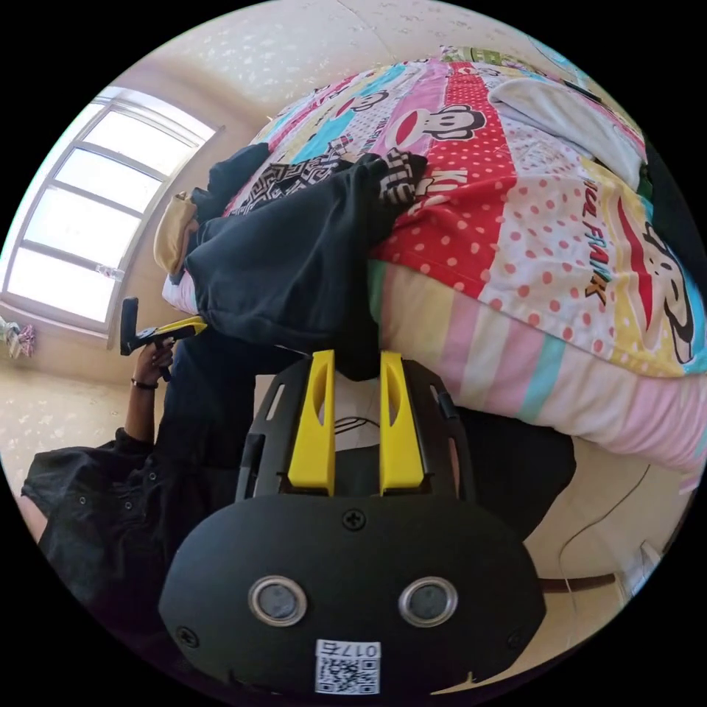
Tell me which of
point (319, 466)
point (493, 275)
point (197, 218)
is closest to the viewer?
point (319, 466)

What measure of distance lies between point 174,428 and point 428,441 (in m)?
0.514

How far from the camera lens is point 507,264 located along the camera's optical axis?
0.361ft

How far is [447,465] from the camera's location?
0.201ft

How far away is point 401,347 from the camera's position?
0.558ft

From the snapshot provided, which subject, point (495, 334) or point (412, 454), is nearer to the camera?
point (412, 454)

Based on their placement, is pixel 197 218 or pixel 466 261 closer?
pixel 466 261

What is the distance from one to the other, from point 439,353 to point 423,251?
82 millimetres

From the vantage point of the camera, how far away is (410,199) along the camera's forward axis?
0.491 ft

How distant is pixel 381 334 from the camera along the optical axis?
0.587 ft

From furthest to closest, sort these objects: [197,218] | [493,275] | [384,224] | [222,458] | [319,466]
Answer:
1. [197,218]
2. [222,458]
3. [384,224]
4. [493,275]
5. [319,466]

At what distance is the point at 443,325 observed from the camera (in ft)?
0.474

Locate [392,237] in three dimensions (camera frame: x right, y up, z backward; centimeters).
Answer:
(3.4, 10.9, -16.2)

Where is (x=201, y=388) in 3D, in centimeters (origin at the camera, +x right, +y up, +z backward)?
(-35.5, -6.4, -40.1)

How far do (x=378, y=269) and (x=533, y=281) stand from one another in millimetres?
122

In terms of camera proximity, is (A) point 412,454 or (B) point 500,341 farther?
(B) point 500,341

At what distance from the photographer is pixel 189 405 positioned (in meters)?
0.378

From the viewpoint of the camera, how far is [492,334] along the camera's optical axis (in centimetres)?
12.4

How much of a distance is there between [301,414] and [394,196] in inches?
7.49

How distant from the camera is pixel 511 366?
121mm

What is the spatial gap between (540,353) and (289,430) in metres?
0.158

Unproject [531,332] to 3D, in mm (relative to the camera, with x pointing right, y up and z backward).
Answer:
(118, 19, -108)

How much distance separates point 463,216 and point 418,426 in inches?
6.57
